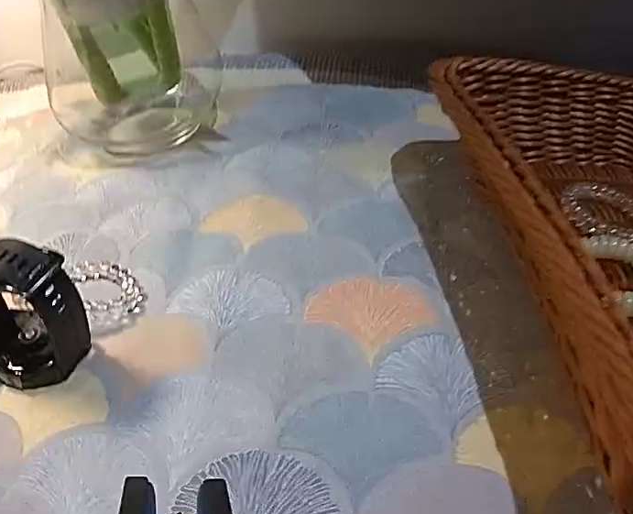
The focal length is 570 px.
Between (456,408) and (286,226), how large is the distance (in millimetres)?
142

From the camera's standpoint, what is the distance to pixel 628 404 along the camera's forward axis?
0.444 ft

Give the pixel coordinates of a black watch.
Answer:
(25, 315)

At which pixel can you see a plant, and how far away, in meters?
[125, 54], 0.359 meters

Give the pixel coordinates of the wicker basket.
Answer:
[545,256]

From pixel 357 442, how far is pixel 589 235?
6.33 inches

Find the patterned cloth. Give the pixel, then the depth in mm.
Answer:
(270, 338), 241 mm

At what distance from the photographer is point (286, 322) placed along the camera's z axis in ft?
0.815

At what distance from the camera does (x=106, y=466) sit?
0.623 ft

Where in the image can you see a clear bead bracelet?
[112,288]

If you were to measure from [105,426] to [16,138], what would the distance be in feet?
1.138

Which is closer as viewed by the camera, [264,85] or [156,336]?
[156,336]

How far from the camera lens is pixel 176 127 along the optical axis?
39.7 centimetres

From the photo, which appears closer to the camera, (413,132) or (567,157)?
(567,157)

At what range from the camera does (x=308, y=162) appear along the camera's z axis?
1.189 feet

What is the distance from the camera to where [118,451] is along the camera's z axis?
196 millimetres

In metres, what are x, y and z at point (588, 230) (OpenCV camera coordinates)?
(0.139, -0.018, 0.263)

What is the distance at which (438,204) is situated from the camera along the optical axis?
0.320 m

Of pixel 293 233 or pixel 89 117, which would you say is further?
pixel 89 117

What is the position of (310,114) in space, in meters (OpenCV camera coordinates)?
(-0.001, -0.106, 0.412)

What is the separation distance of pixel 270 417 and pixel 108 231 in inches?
6.66

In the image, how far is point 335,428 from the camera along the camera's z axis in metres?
0.203
